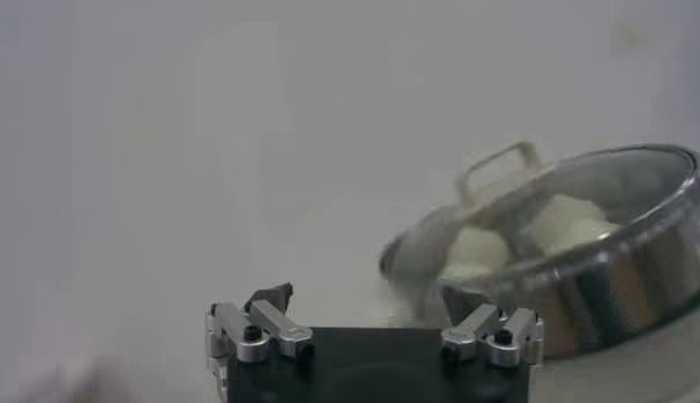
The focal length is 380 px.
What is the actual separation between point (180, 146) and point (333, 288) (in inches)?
14.38

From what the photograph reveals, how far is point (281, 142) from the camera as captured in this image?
26.37 inches

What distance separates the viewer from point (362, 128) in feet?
2.239

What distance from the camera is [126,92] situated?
644mm

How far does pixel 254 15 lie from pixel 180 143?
260mm

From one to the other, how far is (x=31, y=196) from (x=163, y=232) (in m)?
0.233

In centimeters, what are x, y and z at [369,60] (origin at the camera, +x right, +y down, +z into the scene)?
(3.4, -25.3, 68.1)

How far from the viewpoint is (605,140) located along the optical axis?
0.696 meters

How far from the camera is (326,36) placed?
0.676m

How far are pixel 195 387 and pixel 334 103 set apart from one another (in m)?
0.567

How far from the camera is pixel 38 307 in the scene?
0.665m

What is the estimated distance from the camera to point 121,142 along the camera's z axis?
0.646 metres

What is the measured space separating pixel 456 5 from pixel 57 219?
80.4 cm

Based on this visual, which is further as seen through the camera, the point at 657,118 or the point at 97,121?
the point at 657,118

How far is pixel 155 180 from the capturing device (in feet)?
2.145

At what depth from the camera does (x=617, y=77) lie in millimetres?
688

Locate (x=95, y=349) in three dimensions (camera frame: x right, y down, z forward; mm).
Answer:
(-447, 259, 666)

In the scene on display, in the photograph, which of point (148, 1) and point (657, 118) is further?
point (657, 118)

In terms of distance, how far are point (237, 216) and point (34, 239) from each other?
0.353 meters

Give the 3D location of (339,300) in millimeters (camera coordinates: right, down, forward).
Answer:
(-20, 181, 695)
